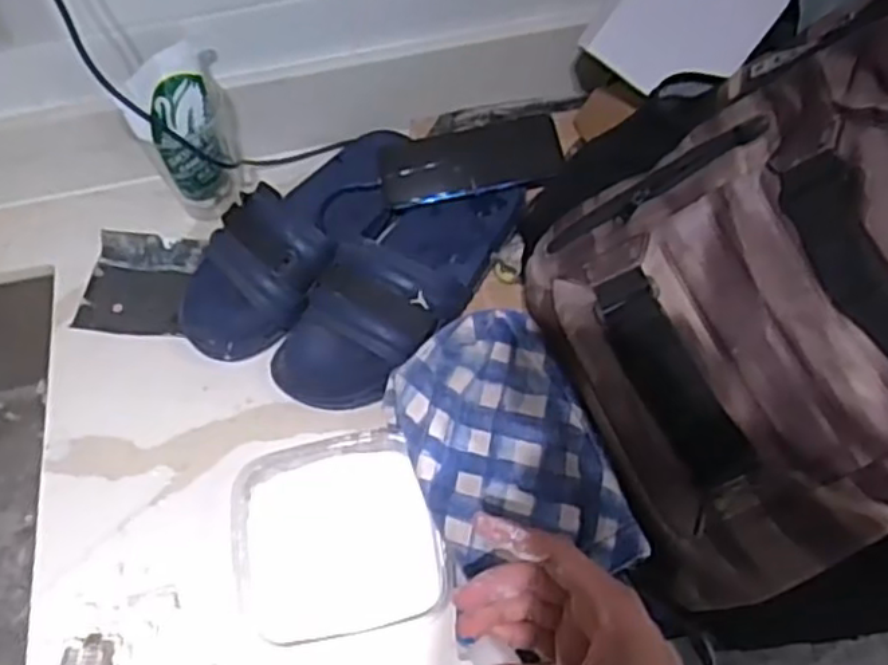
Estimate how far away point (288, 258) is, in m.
0.741
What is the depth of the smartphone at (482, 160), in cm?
79.2
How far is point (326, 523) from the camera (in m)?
0.623
